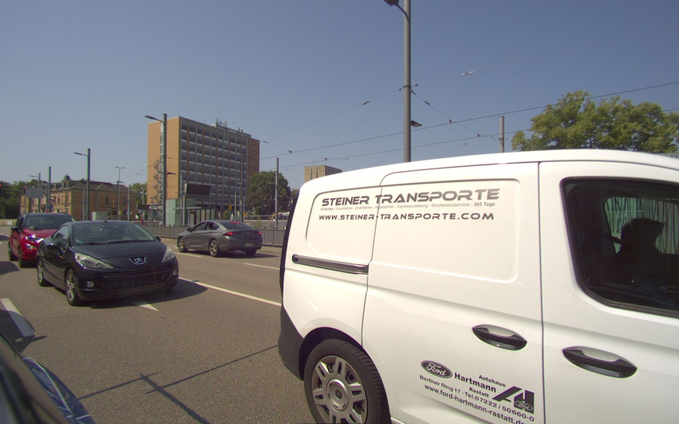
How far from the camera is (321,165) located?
264 cm

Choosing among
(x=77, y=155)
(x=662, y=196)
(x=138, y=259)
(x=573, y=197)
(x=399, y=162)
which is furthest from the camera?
(x=77, y=155)

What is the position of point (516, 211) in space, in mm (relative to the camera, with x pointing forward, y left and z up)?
(1615, -835, -1)

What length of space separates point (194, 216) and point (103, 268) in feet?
132

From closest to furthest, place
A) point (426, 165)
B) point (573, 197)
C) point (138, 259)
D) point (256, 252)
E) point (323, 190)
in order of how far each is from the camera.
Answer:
point (573, 197) → point (426, 165) → point (323, 190) → point (138, 259) → point (256, 252)

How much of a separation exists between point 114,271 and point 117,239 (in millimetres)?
2048

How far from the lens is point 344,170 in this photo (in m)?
2.62

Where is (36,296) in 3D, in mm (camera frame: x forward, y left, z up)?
(6691, 5646, -1581)

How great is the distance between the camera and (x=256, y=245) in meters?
12.5

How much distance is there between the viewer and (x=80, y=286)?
5491 mm

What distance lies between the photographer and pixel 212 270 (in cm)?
1001

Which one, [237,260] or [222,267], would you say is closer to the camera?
[222,267]

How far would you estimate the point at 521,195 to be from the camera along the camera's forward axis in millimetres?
1690

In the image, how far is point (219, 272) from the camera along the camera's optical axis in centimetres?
978

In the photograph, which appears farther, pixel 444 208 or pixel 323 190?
pixel 323 190

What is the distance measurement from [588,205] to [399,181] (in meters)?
0.96

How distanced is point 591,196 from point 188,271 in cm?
984

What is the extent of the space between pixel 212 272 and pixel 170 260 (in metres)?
3.00

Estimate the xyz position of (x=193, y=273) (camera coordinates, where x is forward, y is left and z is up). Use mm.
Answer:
(9498, 3796, -1635)

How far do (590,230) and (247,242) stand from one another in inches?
458

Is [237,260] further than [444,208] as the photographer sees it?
Yes

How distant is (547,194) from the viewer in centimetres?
157

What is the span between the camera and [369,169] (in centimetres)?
235
